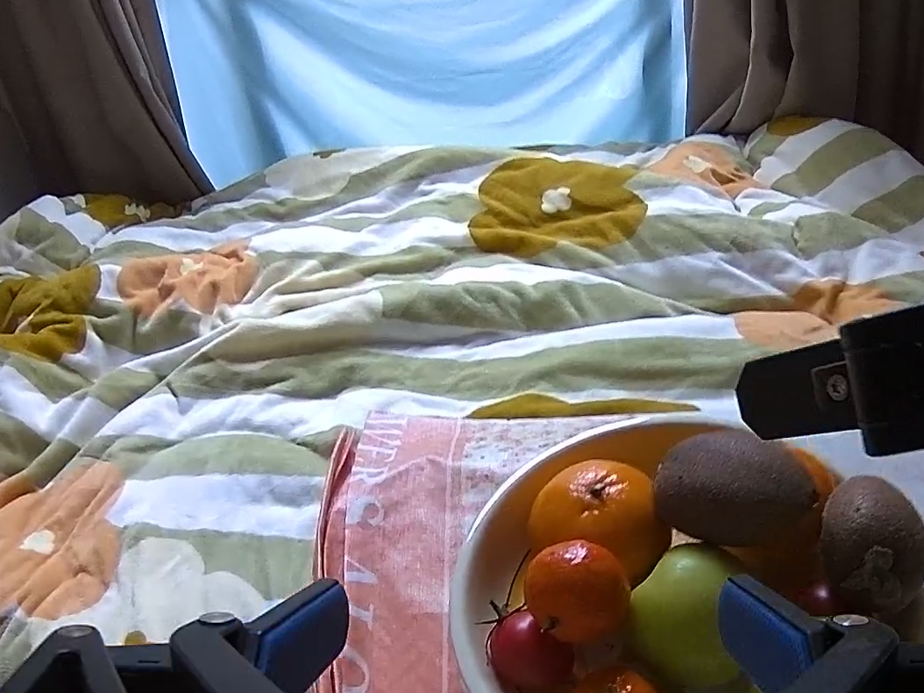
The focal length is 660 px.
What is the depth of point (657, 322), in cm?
72.1
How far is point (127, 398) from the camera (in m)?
0.74
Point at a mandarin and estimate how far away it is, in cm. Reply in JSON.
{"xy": [575, 589], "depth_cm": 22.6}
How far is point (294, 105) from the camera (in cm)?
127.9
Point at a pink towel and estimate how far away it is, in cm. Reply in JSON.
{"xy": [393, 532], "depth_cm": 32.1}
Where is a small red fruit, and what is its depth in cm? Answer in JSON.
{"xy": [530, 646], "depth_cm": 23.7}
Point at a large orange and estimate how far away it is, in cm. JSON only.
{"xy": [599, 515], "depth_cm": 25.5}
